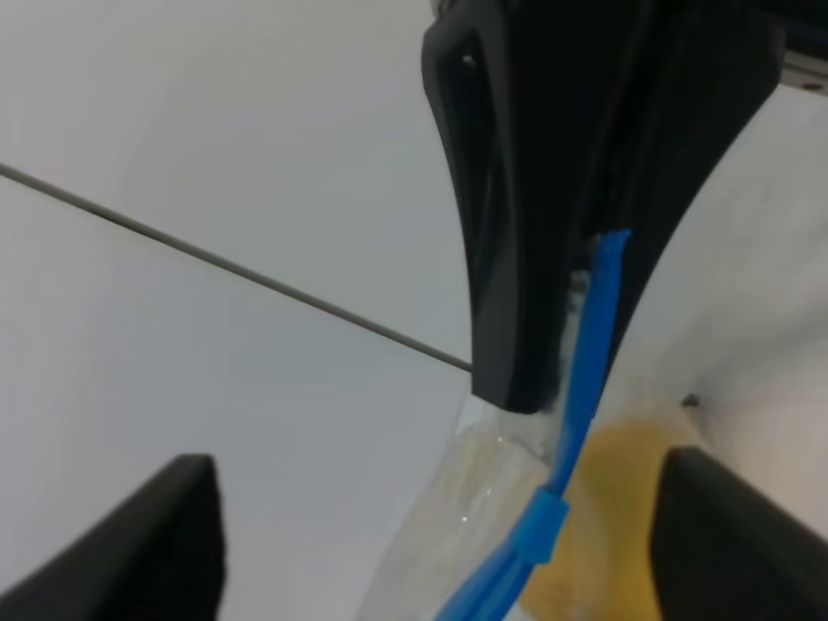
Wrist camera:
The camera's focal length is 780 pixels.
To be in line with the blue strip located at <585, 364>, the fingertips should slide 2.7 centimeters right.
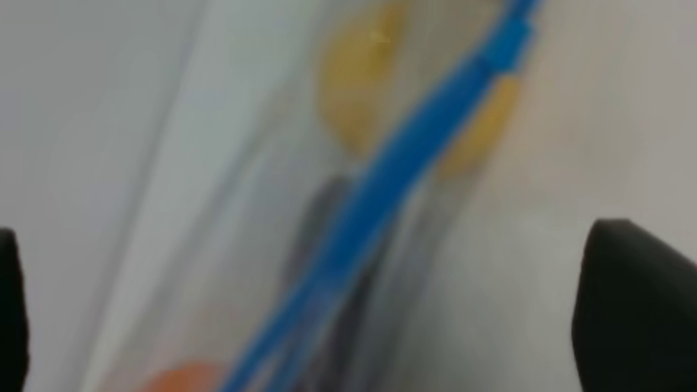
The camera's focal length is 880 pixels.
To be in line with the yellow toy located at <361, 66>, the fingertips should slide 4.0 centimeters right.
